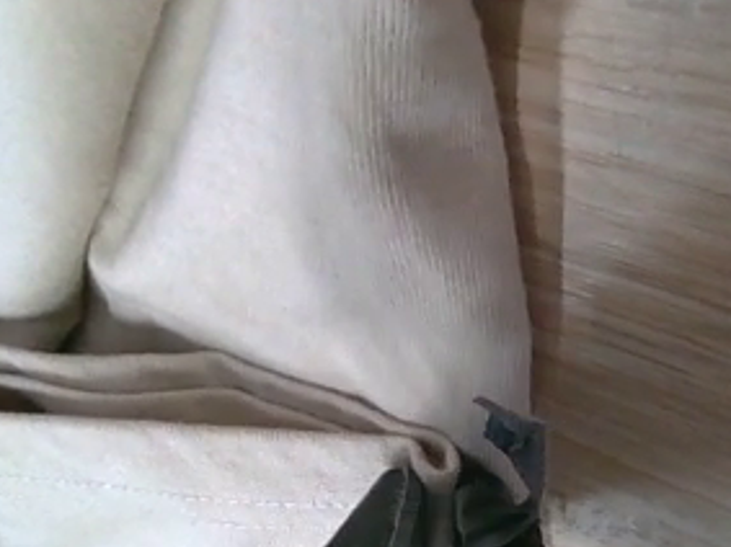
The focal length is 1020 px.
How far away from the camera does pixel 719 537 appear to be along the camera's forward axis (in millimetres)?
123

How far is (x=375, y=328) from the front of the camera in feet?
0.422

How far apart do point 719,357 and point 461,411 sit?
0.035 meters

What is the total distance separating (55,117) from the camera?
5.31 inches

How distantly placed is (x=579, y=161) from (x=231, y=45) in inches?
1.63

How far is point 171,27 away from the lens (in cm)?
12.7

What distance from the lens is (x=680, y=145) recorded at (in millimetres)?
99

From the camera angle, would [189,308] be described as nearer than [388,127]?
No

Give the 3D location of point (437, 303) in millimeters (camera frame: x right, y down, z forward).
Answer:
(9, 4, 121)

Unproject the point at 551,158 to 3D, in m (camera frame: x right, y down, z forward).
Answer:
(0.020, -0.012, 0.110)

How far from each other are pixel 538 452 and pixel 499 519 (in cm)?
1.6

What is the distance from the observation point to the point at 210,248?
139mm

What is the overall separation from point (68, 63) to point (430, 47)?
0.159ft

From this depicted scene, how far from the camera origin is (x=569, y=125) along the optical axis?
0.106 meters

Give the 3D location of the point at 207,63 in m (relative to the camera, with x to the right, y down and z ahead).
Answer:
(-0.018, -0.024, 0.123)

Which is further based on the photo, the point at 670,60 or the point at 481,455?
the point at 481,455

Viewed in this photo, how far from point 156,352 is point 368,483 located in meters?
0.045

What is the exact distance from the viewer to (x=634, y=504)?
0.130 metres

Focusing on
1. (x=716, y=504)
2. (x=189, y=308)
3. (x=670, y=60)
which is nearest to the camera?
(x=670, y=60)

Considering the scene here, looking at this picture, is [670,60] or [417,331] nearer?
[670,60]

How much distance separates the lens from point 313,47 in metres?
0.110

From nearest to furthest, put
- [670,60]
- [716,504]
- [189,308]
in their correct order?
1. [670,60]
2. [716,504]
3. [189,308]

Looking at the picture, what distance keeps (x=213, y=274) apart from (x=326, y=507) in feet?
0.136
